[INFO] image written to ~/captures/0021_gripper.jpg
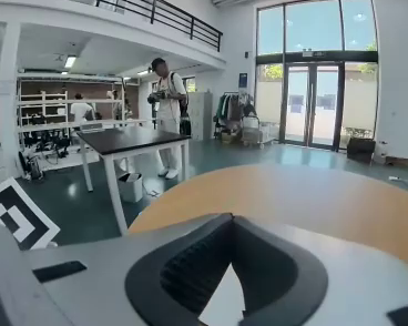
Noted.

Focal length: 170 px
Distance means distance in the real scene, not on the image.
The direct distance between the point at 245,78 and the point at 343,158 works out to 3.37 meters.
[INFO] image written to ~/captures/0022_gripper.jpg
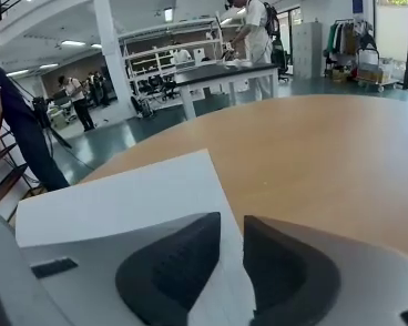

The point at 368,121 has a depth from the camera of 0.23 meters.
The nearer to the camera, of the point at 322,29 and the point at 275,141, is the point at 275,141.
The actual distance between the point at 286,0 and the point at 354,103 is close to 6.14 meters.
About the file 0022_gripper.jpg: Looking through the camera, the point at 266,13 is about 1.28 meters away.
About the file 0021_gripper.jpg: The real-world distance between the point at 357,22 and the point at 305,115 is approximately 2.80 meters.
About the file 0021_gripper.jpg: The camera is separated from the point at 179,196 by 0.58 meters.
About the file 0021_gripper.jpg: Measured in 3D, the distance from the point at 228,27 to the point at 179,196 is 5.66 meters.
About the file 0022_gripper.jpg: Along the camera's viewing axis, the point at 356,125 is 0.24 meters out.
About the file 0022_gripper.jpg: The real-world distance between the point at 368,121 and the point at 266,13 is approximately 1.89 meters.
